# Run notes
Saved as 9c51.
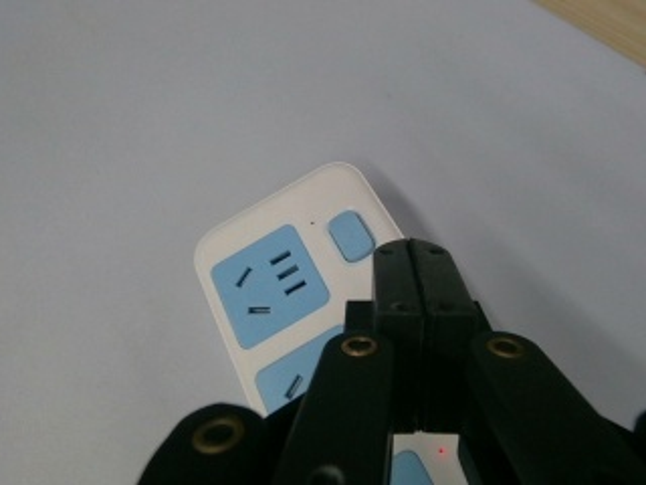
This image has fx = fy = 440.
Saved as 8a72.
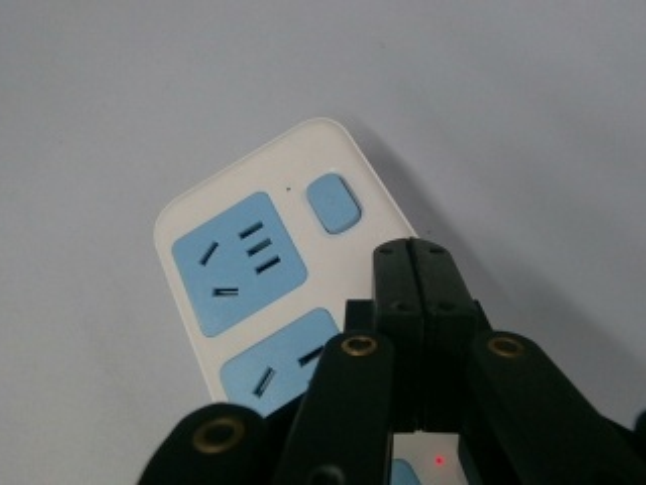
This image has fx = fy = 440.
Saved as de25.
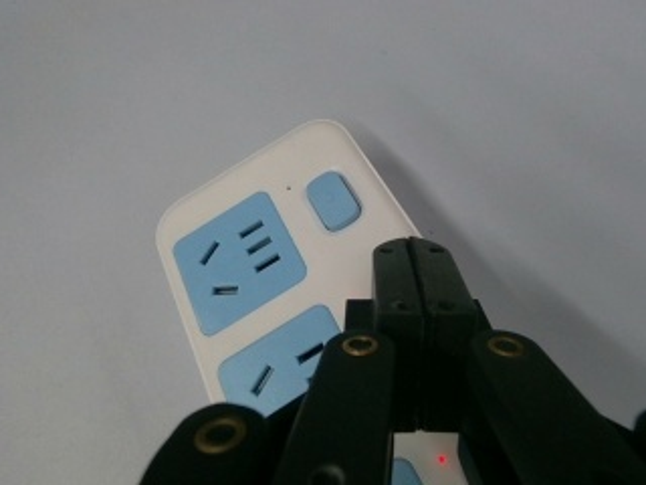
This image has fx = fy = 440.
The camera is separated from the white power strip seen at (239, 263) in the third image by 0.126 meters.
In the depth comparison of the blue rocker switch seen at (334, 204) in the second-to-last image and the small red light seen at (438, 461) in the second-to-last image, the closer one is the small red light.
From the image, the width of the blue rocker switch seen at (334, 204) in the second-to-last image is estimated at 0.012 meters.
